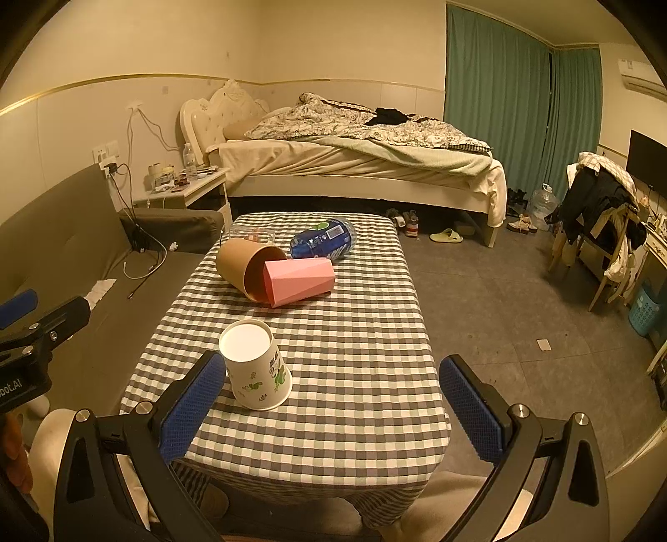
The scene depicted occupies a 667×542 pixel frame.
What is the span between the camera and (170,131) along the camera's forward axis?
1.166 meters

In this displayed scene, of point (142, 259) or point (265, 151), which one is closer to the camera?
point (142, 259)

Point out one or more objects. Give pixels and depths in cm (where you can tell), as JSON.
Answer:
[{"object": "brown tub", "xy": [246, 267]}, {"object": "paper cup", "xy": [255, 364], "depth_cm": 21.0}, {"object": "pink cup", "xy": [300, 279], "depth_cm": 35.0}, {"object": "blue bottle", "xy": [323, 240], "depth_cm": 41.7}]

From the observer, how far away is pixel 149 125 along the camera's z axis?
97.2cm

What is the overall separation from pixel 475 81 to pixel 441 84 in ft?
1.502

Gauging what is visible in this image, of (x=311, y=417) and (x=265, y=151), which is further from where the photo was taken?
(x=265, y=151)

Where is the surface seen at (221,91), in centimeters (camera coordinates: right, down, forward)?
(-90.3, -151.7, 151.5)

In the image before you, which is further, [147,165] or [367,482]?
[147,165]

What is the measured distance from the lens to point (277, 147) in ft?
4.524

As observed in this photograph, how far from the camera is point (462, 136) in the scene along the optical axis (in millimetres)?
1293

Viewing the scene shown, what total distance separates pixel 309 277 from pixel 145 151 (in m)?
1.394

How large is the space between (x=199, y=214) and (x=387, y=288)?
777mm

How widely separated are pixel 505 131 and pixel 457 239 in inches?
82.80

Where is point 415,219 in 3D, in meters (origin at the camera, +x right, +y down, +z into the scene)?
(0.541, -0.392, 1.601)

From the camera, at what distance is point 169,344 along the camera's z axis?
299 millimetres

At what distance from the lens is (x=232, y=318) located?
1.136 ft

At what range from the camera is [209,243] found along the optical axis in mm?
873

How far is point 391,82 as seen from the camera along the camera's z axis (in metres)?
2.155
